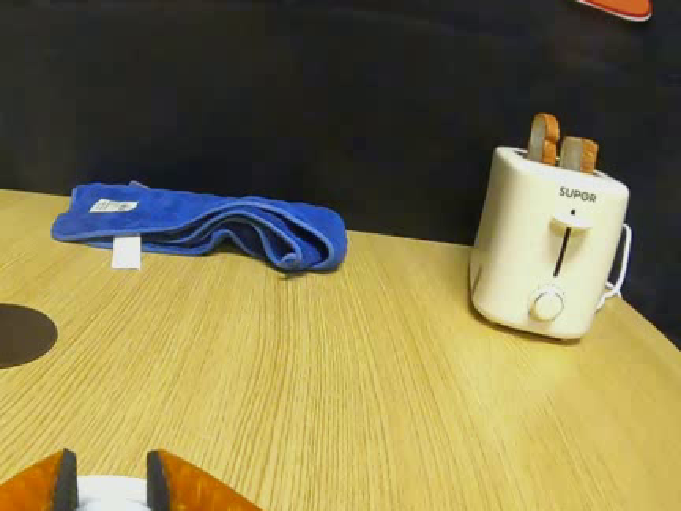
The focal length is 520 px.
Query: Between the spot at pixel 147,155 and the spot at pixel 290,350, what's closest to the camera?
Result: the spot at pixel 290,350
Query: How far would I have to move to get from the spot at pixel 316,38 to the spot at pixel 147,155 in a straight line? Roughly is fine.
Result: 287 mm
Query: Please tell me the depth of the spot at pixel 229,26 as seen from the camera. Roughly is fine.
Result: 561 mm
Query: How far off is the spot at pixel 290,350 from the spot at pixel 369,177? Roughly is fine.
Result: 333 mm
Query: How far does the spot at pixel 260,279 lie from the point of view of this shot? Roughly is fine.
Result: 506 mm
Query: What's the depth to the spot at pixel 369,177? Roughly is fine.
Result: 644 mm
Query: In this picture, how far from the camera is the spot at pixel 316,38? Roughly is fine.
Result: 570 mm
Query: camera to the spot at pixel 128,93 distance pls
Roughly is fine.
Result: 593 mm
